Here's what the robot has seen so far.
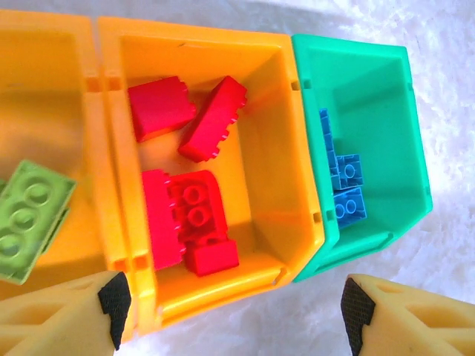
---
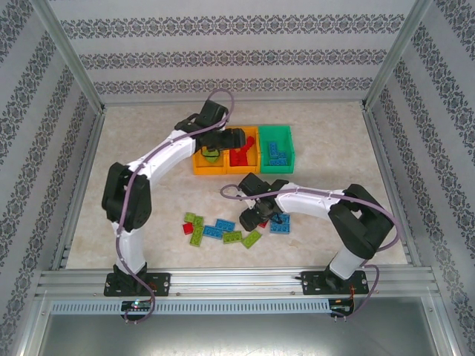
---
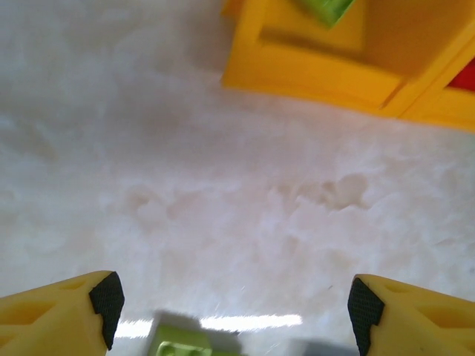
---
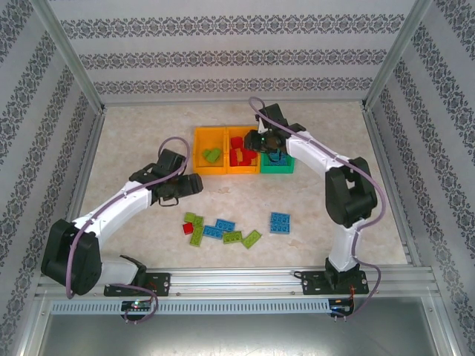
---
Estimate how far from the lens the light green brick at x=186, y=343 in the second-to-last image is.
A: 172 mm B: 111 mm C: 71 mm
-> A: 172 mm
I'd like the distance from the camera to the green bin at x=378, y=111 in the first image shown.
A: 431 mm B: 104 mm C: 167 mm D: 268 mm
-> D: 268 mm
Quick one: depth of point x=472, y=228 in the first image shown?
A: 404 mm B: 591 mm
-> A: 404 mm
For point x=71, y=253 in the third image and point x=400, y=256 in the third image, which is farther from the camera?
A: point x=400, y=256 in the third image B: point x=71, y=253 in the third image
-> A: point x=400, y=256 in the third image
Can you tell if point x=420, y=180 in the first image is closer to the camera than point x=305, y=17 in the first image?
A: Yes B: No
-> A: Yes
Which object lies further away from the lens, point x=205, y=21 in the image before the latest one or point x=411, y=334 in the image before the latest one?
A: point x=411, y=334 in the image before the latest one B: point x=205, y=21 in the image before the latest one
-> B: point x=205, y=21 in the image before the latest one
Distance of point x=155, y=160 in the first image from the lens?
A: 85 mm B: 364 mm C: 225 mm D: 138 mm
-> C: 225 mm
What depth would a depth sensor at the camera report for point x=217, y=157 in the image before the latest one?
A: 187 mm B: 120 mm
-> A: 187 mm
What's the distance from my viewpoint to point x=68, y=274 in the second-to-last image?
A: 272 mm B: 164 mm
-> B: 164 mm
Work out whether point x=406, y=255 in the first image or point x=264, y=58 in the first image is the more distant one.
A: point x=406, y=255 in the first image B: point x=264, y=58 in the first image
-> A: point x=406, y=255 in the first image
